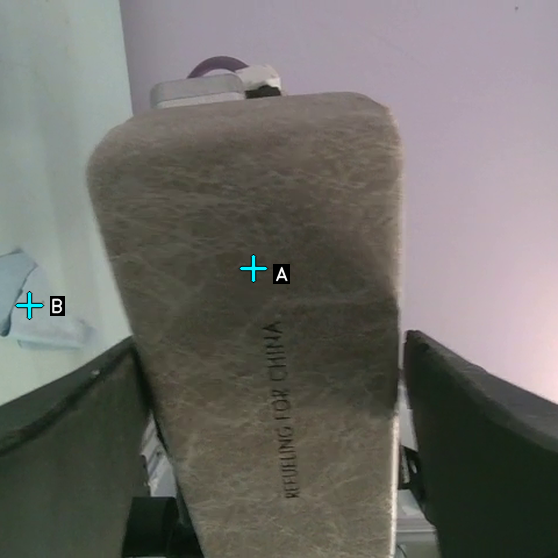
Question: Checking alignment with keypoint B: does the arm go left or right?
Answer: Left.

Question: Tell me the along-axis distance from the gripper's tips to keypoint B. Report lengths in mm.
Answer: 177 millimetres.

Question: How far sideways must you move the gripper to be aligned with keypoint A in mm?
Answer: Left 5 millimetres.

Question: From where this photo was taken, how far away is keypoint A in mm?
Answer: 109 millimetres.

